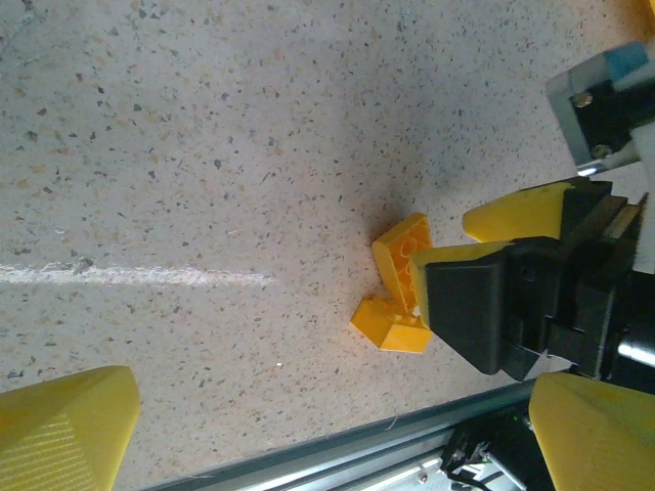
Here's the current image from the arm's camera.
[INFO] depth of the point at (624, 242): 148 mm
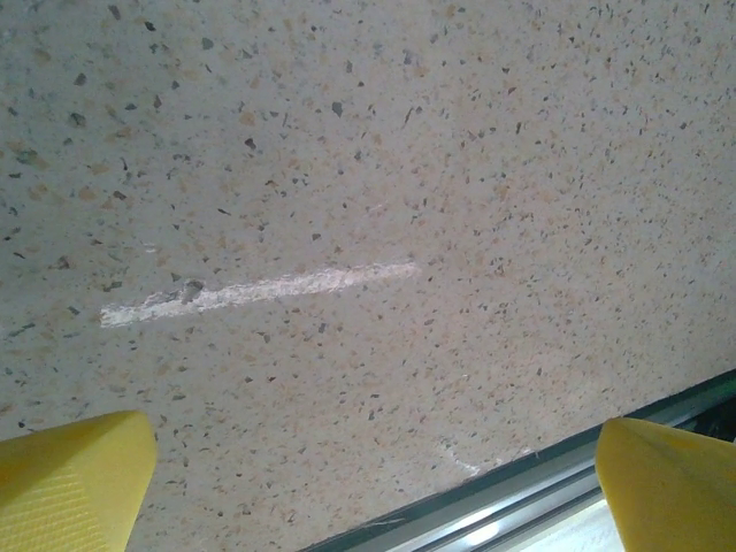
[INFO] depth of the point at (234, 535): 183 mm
